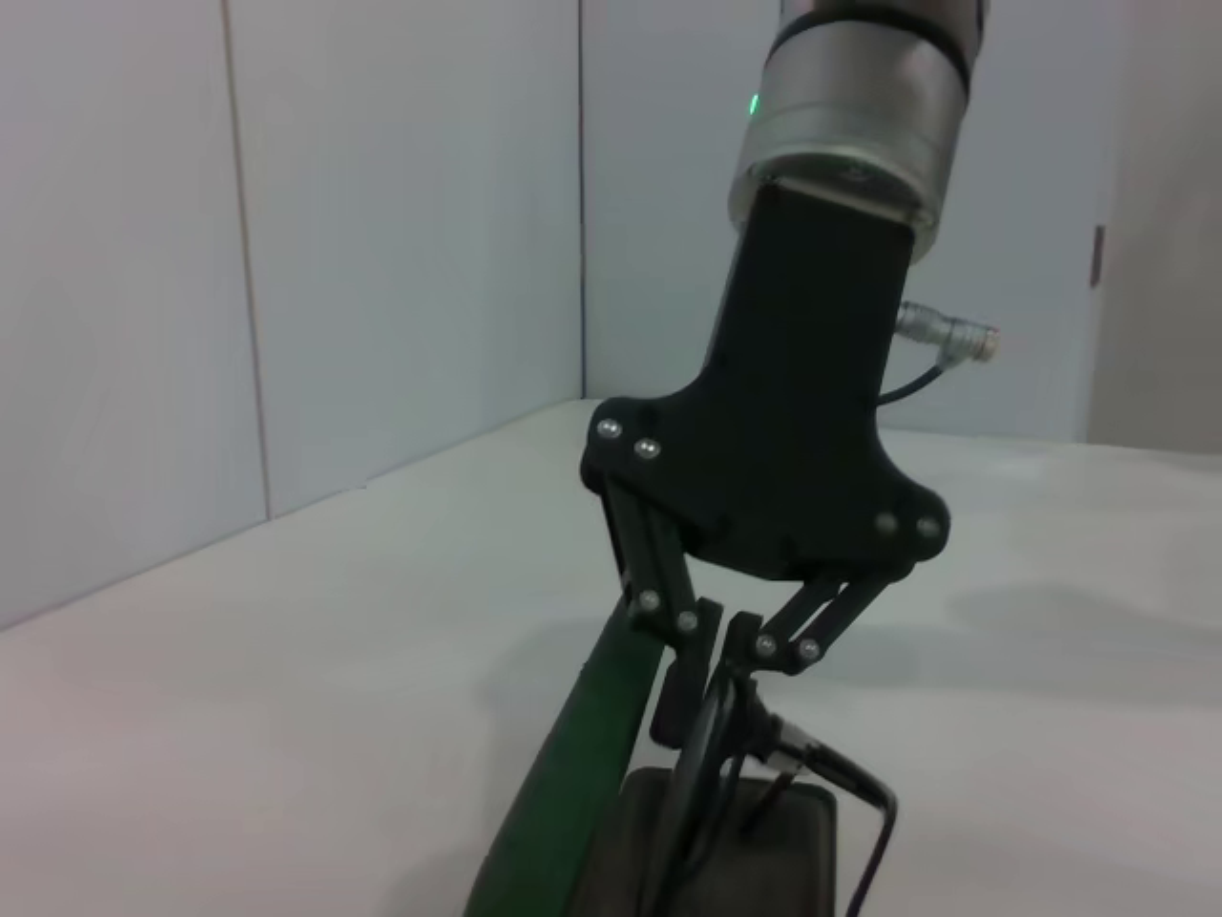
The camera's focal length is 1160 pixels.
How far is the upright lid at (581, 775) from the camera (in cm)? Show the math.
Physical size ≈ 2.0 cm
Edge pixels: (536, 755), (618, 793)
Apparent size = sqrt((618 - 536)^2 + (793 - 755)^2) = 90 px
Distance from the camera = focal length * physical size / apparent size = 1160 * 2.0 / 90 = 25.8 cm
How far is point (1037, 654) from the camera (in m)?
0.49
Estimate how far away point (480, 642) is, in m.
0.50
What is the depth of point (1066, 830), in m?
0.36
